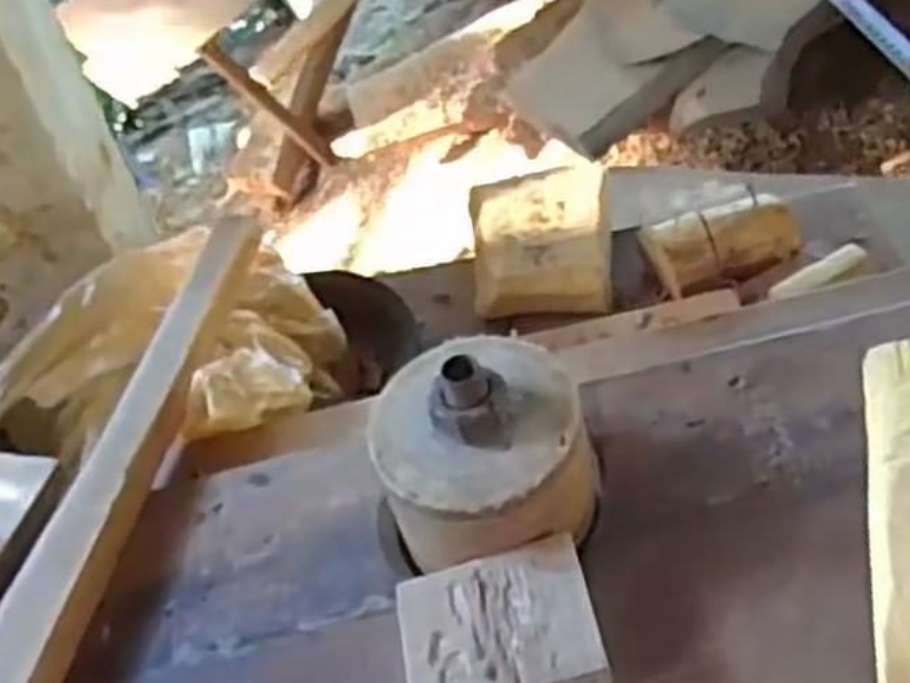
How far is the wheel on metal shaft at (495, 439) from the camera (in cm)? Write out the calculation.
Edge pixels: (458, 337), (500, 553)
Actual span: about 10.5 cm
Apparent span = sqrt((500 - 458)^2 + (553 - 337)^2) = 220 px
Focal length: about 1040 px
Depth = focal length * actual span / apparent span = 1040 * 10.5 / 220 = 49.6 cm
